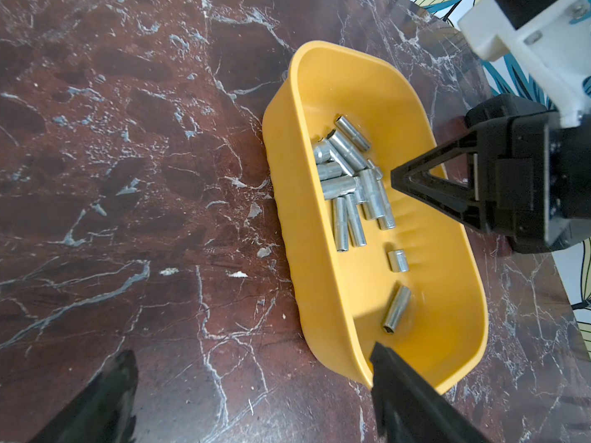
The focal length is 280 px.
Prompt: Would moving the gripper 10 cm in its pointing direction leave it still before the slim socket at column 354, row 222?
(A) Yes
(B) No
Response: A

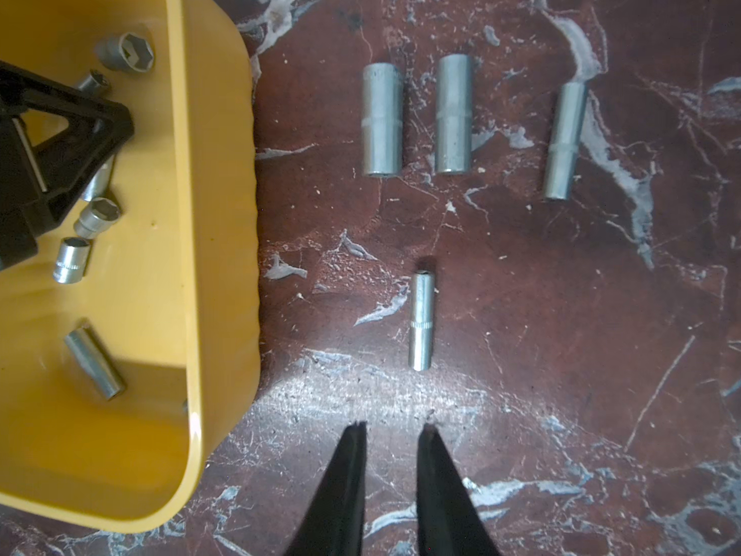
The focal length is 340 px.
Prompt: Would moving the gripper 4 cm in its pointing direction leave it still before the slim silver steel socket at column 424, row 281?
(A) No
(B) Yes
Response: B

